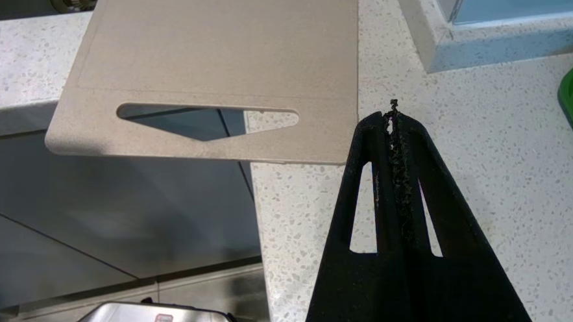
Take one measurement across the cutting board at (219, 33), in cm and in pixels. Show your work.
Physical size ≈ 25.7 cm
Endpoints: (86, 32), (357, 35)
Apparent size = √((357 − 86)² + (35 − 32)²) = 271 px
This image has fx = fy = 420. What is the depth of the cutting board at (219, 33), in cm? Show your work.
Distance = focal length × physical size / apparent size = 420 × 25.7 / 271 = 39.8 cm
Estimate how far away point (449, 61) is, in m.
0.41
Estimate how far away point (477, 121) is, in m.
0.40
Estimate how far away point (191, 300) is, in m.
1.04
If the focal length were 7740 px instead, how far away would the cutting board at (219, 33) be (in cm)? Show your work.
Distance = focal length × physical size / apparent size = 7740 × 25.7 / 271 = 734.0 cm
